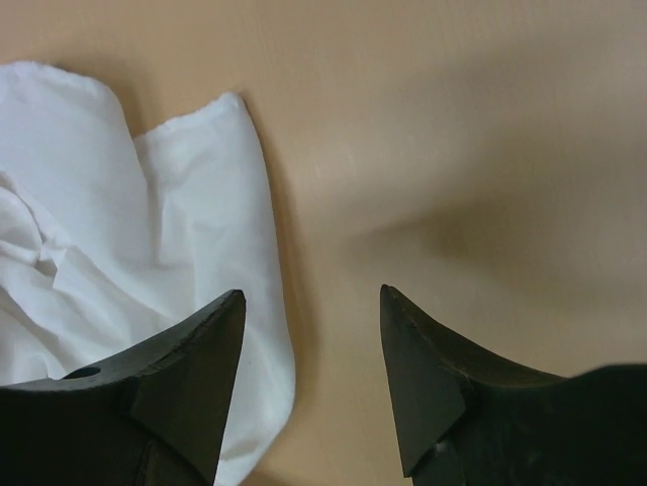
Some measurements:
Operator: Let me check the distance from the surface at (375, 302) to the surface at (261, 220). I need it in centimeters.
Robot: Straight line: 6.9 cm.
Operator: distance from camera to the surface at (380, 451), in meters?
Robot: Approximately 0.218 m.
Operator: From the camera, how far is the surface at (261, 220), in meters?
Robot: The depth is 0.200 m.
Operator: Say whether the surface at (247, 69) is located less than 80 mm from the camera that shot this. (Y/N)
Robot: N
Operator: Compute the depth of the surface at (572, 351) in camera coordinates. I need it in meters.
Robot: Roughly 0.155 m from the viewpoint.
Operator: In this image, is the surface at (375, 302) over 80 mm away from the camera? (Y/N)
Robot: Y
